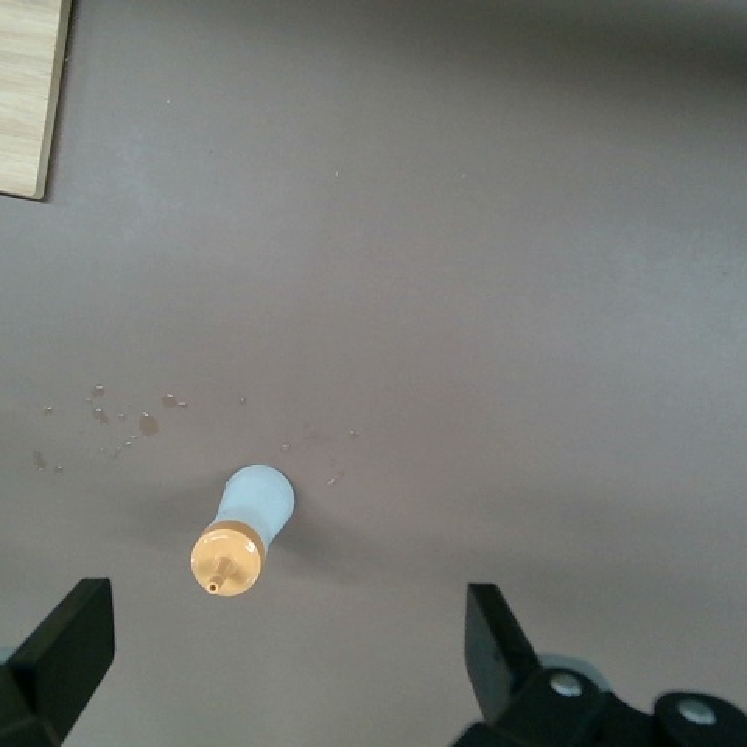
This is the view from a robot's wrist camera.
Question: From the tips of the fingers, how far forward along the approach axis is the bottle at column 259, row 497? A rough figure will do. Say it as you would aloud.
Answer: three hundred sixty-eight millimetres

Question: Determine whether the bottle at column 259, row 497 is positioned to the right of the gripper in the frame.
Answer: nope

